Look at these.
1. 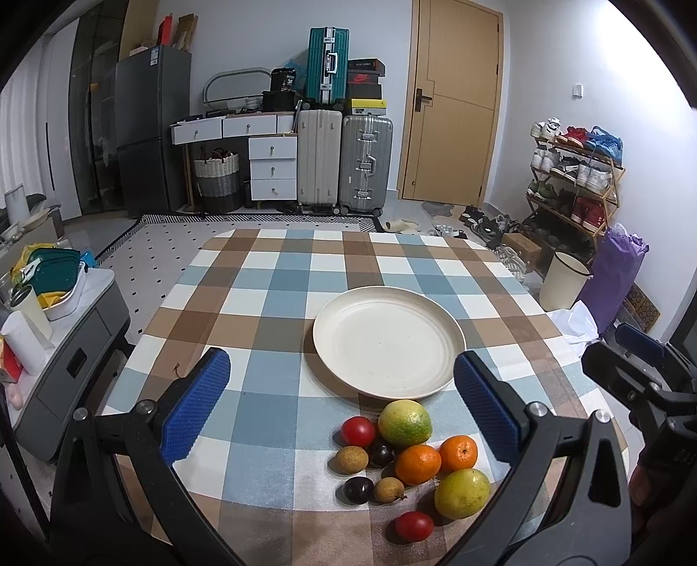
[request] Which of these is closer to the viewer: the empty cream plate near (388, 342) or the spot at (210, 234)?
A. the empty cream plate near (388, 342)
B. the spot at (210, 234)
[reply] A
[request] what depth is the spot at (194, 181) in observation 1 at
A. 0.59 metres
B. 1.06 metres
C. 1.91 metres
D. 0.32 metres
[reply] C
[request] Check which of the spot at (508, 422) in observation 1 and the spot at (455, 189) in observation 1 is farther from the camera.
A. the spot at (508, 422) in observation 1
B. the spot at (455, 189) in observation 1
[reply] B
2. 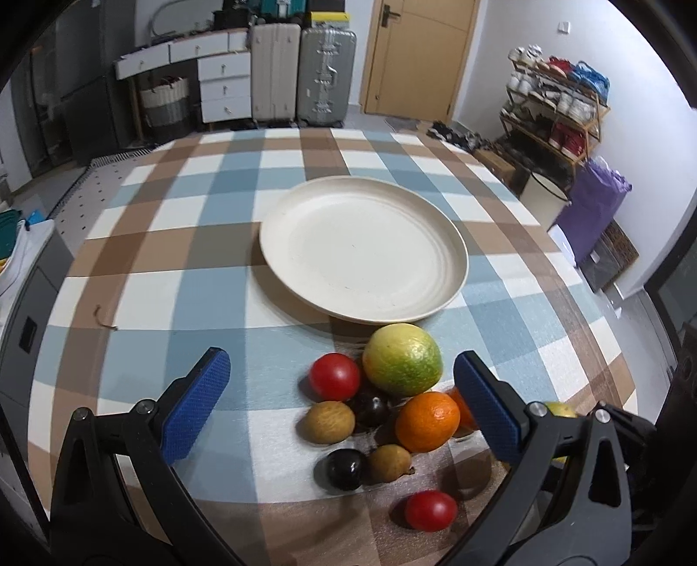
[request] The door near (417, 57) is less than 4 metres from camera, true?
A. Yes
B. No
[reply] A
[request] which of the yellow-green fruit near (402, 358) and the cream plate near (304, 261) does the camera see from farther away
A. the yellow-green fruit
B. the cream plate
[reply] B
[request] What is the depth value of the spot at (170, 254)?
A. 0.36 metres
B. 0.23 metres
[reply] B
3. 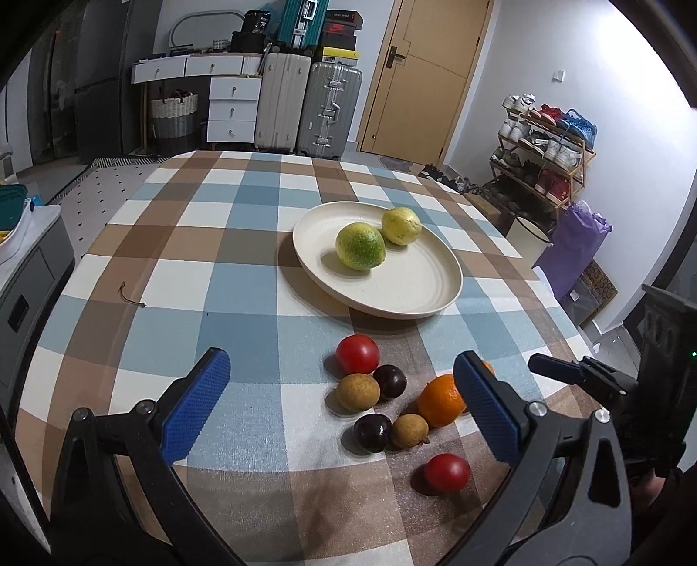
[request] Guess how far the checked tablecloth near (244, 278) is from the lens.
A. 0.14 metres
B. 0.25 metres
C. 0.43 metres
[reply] B
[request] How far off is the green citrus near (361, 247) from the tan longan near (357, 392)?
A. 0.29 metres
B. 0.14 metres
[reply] B
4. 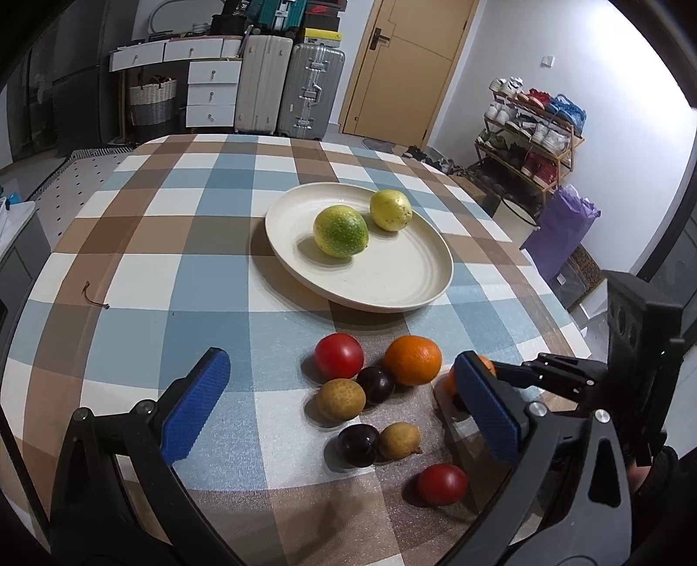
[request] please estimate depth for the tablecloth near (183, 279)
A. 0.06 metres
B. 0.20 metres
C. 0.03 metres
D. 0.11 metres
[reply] B
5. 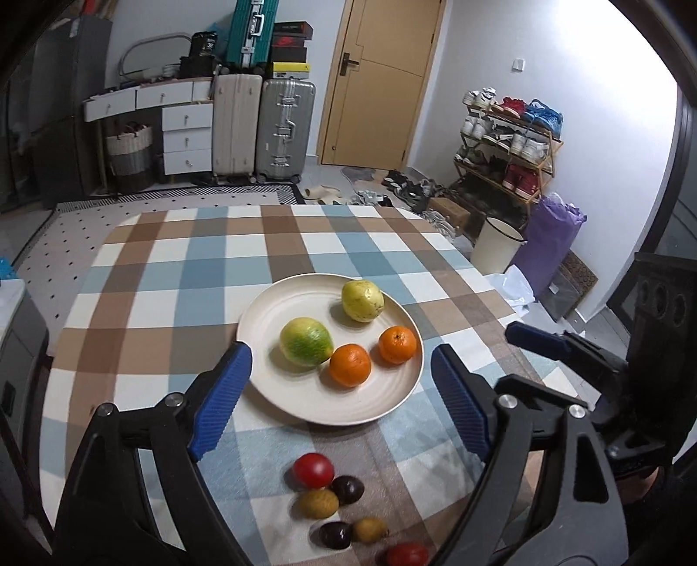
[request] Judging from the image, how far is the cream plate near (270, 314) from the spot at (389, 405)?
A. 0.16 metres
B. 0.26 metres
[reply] A
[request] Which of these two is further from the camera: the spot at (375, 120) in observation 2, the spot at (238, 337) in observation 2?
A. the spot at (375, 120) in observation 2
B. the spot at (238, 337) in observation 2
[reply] A
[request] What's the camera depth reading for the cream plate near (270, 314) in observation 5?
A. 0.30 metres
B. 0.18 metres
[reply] A
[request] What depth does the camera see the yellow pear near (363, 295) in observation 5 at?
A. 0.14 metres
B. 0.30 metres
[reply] B
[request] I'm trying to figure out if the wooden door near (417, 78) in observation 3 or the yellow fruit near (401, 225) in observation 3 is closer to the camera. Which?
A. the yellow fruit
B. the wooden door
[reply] A
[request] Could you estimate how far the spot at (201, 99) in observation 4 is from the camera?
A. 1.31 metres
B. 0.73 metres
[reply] A
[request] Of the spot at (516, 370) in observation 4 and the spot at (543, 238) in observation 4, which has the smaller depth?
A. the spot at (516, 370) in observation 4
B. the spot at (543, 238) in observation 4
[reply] A
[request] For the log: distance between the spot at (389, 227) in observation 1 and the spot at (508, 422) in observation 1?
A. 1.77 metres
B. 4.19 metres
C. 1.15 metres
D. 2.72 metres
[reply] A
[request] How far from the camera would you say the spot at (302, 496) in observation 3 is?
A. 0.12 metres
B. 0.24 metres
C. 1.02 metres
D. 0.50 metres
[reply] A
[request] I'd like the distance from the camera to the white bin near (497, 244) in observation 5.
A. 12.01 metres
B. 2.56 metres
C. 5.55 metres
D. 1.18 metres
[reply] D
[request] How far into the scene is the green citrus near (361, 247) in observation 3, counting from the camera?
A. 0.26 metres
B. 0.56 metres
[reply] A
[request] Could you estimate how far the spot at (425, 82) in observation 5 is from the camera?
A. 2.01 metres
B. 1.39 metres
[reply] A
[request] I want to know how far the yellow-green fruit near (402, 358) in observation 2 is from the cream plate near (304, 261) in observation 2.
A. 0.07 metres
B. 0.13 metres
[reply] B
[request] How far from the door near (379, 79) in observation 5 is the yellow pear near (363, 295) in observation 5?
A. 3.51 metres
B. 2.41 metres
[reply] B
